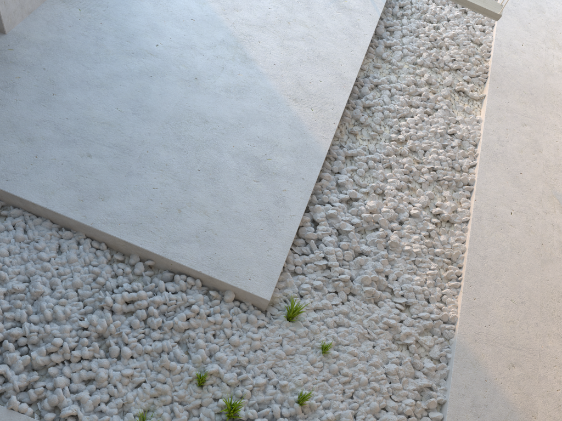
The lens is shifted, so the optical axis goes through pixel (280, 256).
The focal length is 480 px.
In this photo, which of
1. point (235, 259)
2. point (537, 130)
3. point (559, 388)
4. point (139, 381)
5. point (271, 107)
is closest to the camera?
point (139, 381)

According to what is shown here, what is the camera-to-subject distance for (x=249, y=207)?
7.05 feet

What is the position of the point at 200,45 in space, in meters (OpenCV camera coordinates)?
(-0.44, -1.13, 2.61)

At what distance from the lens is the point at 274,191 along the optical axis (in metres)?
2.23

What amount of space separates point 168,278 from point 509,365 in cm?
152

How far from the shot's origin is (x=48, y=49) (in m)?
2.33

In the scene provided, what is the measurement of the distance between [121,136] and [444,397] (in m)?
1.80

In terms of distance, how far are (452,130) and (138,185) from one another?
1.86m

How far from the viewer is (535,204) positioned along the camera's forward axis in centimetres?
270

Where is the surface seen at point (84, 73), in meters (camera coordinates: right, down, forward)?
(-0.94, -0.88, 2.31)

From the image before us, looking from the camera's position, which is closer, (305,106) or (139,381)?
(139,381)

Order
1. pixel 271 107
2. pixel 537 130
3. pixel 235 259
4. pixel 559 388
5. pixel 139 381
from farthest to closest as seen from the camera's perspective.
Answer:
1. pixel 537 130
2. pixel 271 107
3. pixel 559 388
4. pixel 235 259
5. pixel 139 381

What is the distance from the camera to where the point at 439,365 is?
6.77 ft

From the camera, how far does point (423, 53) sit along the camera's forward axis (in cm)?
322

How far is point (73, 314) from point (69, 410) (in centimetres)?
36

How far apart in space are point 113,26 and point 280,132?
1047 mm

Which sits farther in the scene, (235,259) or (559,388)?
(559,388)

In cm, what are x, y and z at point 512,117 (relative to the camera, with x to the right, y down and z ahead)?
(146, -88, 306)

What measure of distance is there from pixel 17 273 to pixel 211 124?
1091 millimetres

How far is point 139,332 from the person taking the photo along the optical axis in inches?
72.0

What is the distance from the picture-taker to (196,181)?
2.15 m

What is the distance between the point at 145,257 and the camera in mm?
1981
